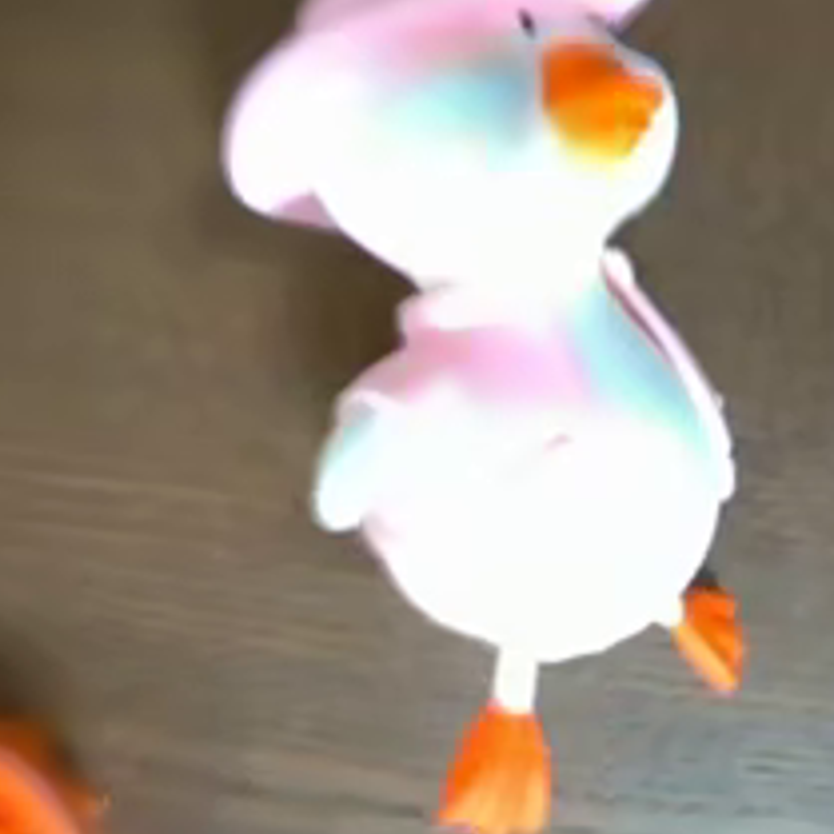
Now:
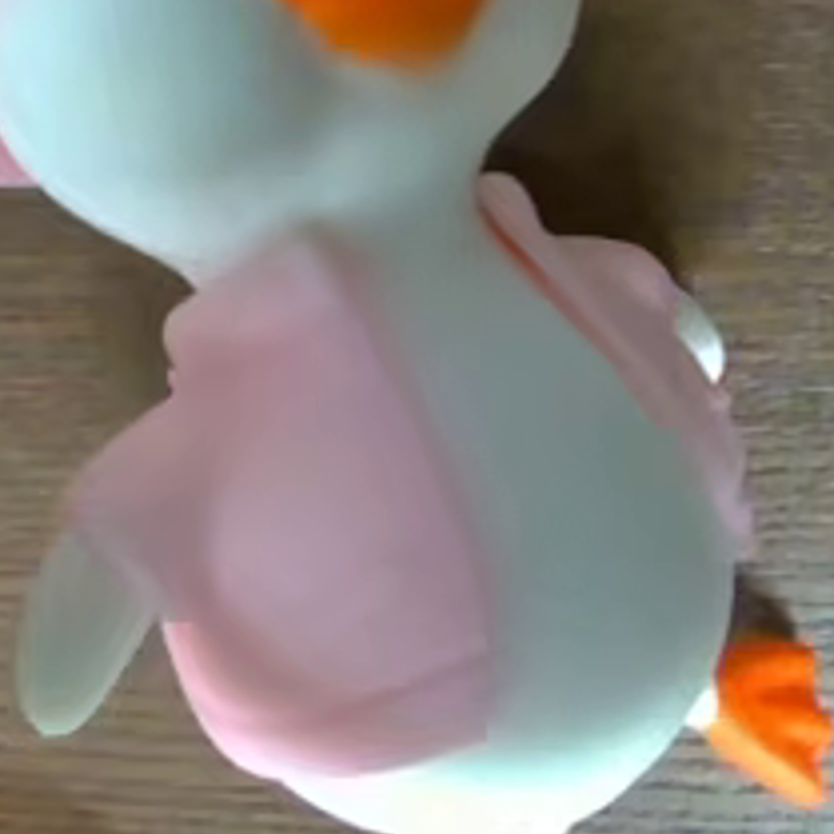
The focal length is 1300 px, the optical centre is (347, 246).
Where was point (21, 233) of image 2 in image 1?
[248, 251]
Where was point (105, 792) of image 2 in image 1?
[230, 656]
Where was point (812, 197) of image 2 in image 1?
[764, 311]
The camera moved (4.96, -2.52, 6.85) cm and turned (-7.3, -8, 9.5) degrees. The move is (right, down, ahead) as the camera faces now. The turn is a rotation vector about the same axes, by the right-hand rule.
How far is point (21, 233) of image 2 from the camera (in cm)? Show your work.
Match in image 1: (248, 251)
Lens distortion: small
Without the rotation = (248, 251) rotated by (7.3, 8, -9.5) degrees = (418, 86)
Disparity in x = 418 - 21 = 397 px
Pixels from centre = 418 - 347 = 71 px
Depth = (focal length * move right - pixels from centre * move ahead) / disparity = (1300 * 4.96 - 71 * 6.85) / 397 = (6448 - 486.35) / 397 = 5961.65 / 397 = 15.0 cm
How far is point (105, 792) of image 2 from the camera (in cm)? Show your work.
Match in image 1: (230, 656)
Lens distortion: small
Without the rotation = (230, 656) rotated by (7.3, 8, -9.5) degrees = (466, 479)
Disparity in x = 466 - 105 = 361 px
Pixels from centre = 466 - 347 = 119 px
Depth = (focal length * move right - pixels from centre * move ahead) / disparity = (1300 * 4.96 - 119 * 6.85) / 361 = (6448 - 815.15) / 361 = 5632.85 / 361 = 15.6 cm
